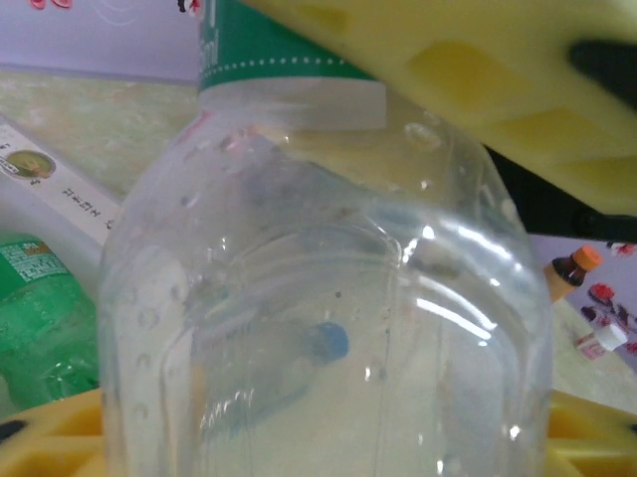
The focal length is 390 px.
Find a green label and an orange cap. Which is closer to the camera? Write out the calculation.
Green label: pixel (27, 260), depth ≈ 22.0 cm
Orange cap: pixel (587, 257), depth ≈ 47.3 cm
Depths: 22.0 < 47.3
Closer: green label
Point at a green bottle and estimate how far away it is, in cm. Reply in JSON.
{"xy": [47, 312], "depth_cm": 21.1}
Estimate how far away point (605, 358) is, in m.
0.53
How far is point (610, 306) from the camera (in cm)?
59.7
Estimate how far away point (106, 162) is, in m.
0.37
